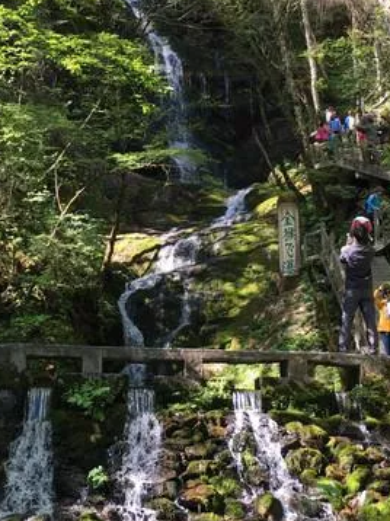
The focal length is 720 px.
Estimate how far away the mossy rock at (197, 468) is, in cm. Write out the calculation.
Opposite edges: (184, 471), (210, 469)
Actual size ≈ 34.4 cm
Size in pixels = √((210 - 184)² + (471 - 469)²) = 26 px
Depth = focal length · actual size / size in pixels = 720 · 34.4 / 26 = 952.6 cm
